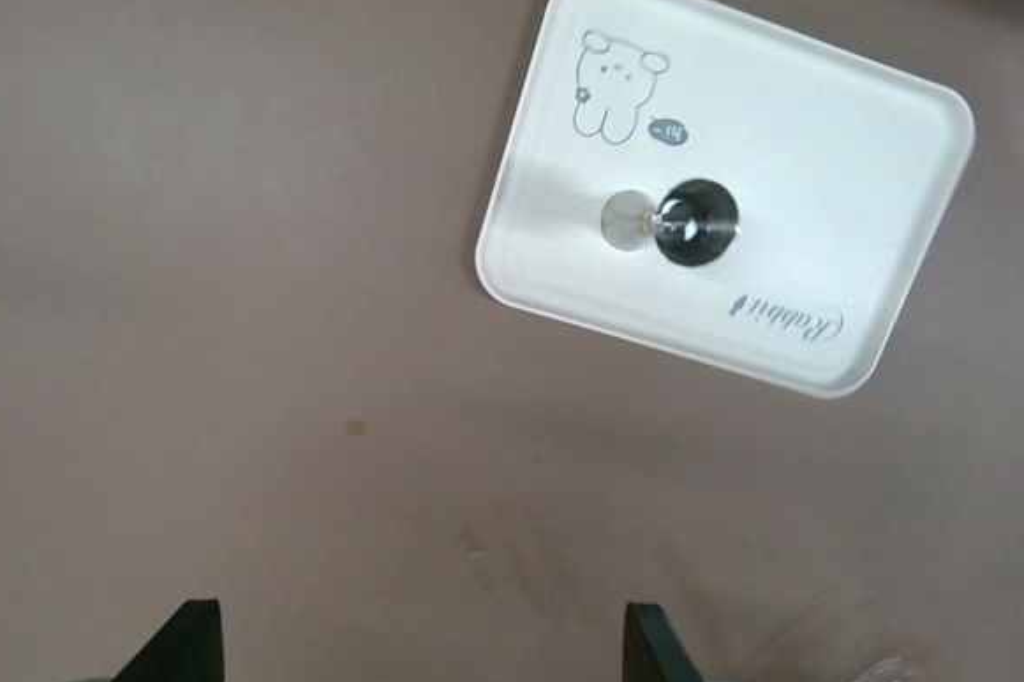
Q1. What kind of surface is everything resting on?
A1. A plain brownish surface

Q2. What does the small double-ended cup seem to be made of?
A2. Shiny metal

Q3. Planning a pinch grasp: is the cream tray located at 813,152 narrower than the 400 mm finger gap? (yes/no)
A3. yes

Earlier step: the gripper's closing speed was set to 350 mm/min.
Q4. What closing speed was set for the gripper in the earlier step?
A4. 350 mm/min

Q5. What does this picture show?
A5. A shiny double-ended cup lies on a white tray with a cartoon animal and lettering printed on it, with two dark gripper fingers at the bottom edge.

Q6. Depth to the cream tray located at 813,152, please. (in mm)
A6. 470

